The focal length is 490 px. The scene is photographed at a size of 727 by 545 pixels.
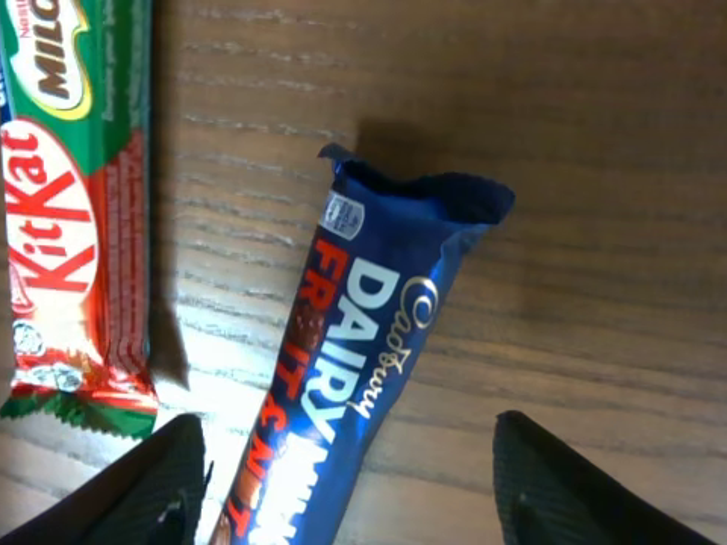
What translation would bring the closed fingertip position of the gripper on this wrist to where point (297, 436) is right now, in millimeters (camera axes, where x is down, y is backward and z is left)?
(2, -13, 10)

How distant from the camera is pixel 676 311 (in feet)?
0.380

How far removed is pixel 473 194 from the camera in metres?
0.099

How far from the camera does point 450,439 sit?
0.419ft

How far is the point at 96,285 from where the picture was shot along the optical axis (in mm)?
106

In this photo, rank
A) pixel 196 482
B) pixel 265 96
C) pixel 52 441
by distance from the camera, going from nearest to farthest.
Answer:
1. pixel 196 482
2. pixel 265 96
3. pixel 52 441

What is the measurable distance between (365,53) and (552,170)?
49 mm

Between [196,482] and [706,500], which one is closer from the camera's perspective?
[196,482]

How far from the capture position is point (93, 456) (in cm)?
13.8

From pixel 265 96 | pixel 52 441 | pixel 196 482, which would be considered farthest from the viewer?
pixel 52 441

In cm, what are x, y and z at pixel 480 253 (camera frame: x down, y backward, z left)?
(-0.4, -11.6, -2.7)

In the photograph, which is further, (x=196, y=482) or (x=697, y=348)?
(x=697, y=348)

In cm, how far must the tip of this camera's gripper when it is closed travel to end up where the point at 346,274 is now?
3.4

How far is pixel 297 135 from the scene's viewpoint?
0.372ft

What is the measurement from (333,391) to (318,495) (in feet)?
0.085

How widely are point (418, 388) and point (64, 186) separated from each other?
9.4 cm

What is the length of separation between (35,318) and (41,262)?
14 millimetres

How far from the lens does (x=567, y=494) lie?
0.219ft

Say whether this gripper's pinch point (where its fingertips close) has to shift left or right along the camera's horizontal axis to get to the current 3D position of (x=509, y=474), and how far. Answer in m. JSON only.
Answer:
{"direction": "right", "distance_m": 0.030}

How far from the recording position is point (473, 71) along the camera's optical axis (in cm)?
10.7

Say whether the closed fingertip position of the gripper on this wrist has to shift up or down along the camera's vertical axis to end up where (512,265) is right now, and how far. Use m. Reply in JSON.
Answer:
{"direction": "up", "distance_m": 0.036}

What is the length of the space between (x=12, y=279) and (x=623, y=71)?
140mm

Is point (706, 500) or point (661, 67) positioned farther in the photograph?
point (706, 500)

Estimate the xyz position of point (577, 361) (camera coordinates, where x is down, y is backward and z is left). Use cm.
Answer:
(2.1, -12.0, -5.1)

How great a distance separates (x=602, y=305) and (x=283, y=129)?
85 mm

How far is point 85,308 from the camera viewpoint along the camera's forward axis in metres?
0.108

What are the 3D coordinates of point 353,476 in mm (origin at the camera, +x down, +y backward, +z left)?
(47, -114, 2)
